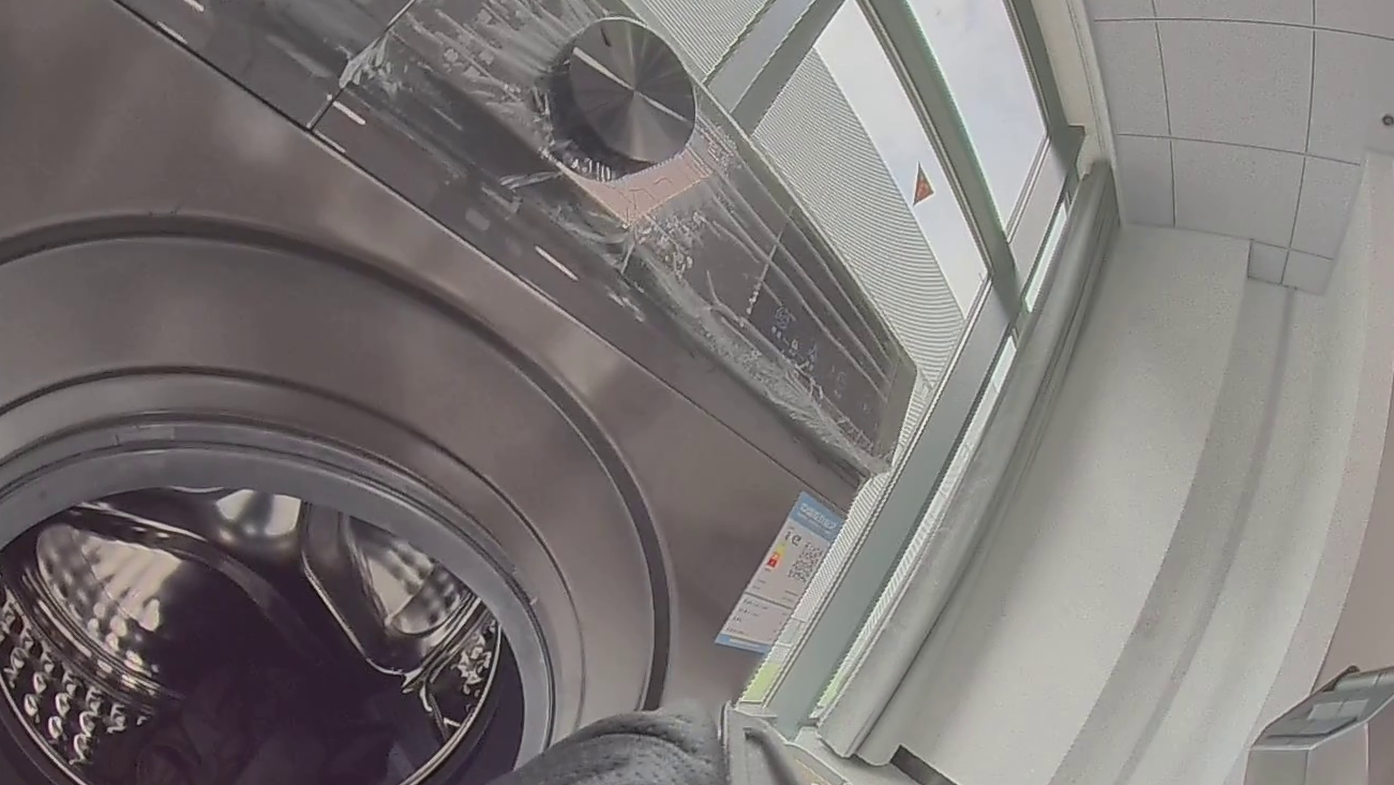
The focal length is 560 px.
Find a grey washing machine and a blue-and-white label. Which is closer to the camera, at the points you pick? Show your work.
Grey washing machine: at (325, 383), depth ≈ 17.9 cm
Blue-and-white label: at (810, 531), depth ≈ 36.8 cm
Compare the depths: 17.9 < 36.8
Closer: grey washing machine
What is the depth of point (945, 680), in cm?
206.7
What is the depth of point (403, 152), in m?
0.16
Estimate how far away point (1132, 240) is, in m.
2.37
